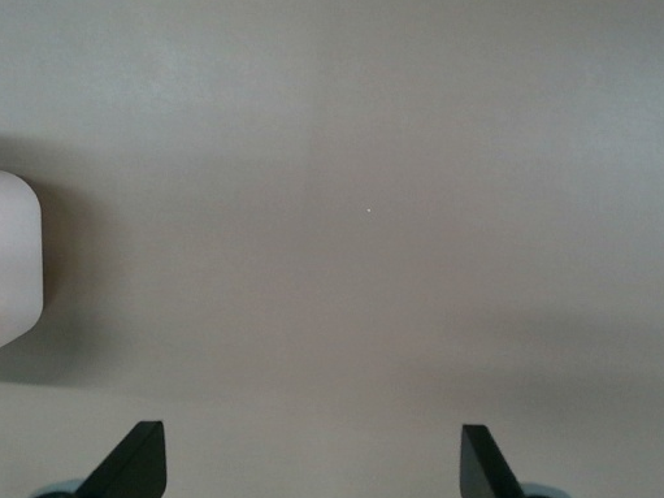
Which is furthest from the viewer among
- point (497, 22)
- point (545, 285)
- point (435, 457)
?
point (435, 457)

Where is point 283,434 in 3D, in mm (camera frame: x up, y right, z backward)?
(-231, -59, -623)

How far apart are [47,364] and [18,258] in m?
0.16

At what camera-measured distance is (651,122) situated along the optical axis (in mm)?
535

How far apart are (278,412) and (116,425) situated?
20.8 centimetres

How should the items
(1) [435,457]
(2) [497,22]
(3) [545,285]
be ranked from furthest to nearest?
(1) [435,457] > (3) [545,285] > (2) [497,22]

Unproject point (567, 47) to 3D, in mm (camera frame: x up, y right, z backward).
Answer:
(217, 253, -530)

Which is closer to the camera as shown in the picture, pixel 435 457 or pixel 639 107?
pixel 639 107

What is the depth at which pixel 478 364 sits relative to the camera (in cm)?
59.1

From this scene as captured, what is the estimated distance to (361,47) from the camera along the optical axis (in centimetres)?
54.6

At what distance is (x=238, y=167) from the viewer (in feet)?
1.89

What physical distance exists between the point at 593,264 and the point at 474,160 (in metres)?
0.18

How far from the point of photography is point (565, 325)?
0.58 meters

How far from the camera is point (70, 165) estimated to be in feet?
1.93

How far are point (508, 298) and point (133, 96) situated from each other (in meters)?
0.49

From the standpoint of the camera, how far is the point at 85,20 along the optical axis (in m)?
0.56

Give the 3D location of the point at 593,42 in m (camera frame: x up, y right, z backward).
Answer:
(0.222, 0.281, -0.527)

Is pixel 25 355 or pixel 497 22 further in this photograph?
pixel 25 355

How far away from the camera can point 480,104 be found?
546mm

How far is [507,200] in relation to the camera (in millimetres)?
560

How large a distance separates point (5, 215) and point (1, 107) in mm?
155

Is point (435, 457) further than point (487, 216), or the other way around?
point (435, 457)

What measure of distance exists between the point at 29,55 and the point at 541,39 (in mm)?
565
